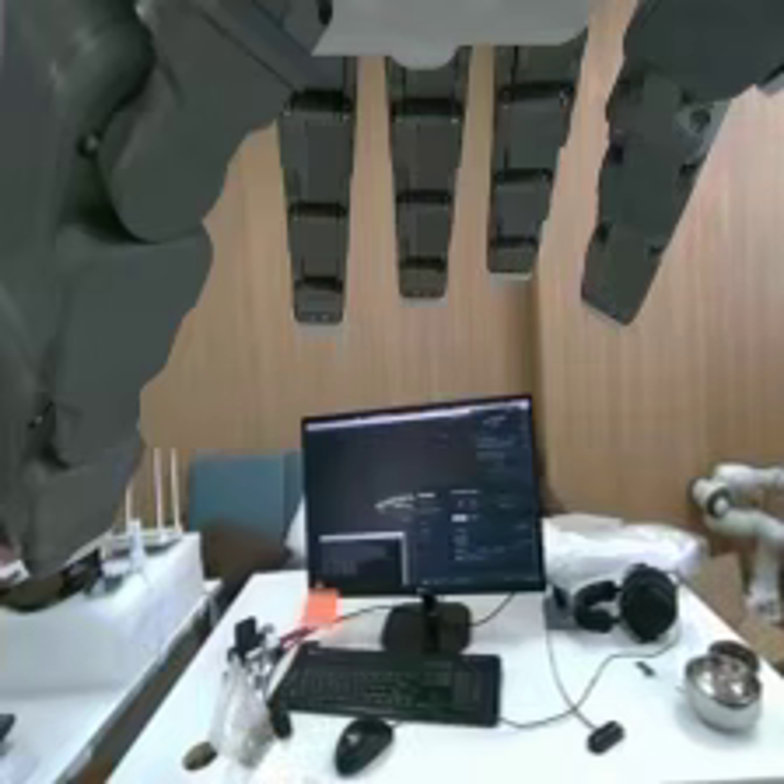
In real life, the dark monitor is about fifty-two centimetres long.
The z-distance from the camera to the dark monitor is one hundred nine centimetres.
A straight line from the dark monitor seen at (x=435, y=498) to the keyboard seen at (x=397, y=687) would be thirty-one centimetres long.
